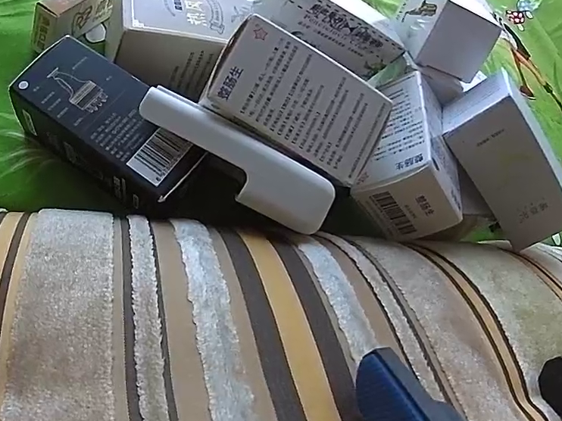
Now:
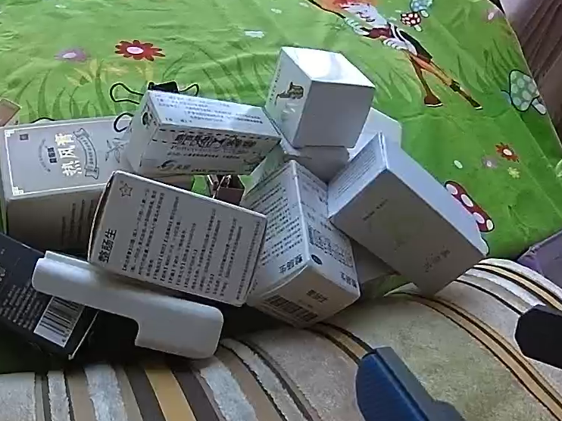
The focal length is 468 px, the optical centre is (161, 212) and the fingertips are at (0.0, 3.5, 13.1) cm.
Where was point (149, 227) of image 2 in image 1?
[276, 75]
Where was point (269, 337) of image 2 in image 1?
[364, 240]
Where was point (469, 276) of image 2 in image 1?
[550, 249]
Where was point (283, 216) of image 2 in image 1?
[404, 118]
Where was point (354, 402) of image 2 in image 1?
[449, 316]
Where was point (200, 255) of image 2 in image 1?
[322, 119]
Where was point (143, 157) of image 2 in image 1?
[274, 21]
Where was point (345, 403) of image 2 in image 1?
[443, 313]
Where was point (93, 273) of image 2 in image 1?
[207, 113]
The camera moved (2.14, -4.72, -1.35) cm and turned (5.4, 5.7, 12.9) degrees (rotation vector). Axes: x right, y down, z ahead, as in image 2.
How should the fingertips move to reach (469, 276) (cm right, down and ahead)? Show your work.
Same point in image 1: (550, 249)
Lens distortion: too large to triangulate
Estimated depth ≈ 24.3 cm
Right of the camera ≈ 19.1 cm
Down from the camera ≈ 4.0 cm
Offset = (right, down, depth) − fingertips = (19.1, 4.0, 24.3) − (0.0, 3.5, 13.1) = (19.1, 0.5, 11.2) cm
Is that point where the fingertips would close? no
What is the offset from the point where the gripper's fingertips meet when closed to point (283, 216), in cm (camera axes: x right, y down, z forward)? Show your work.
Same point in image 1: (404, 118)
Lens distortion: too large to triangulate
Estimated depth ≈ 21.6 cm
Right of the camera ≈ 5.8 cm
Down from the camera ≈ 0.2 cm
Offset = (right, down, depth) − fingertips = (5.8, 0.2, 21.6) − (0.0, 3.5, 13.1) = (5.8, -3.3, 8.5) cm
Is that point where the fingertips would close? no
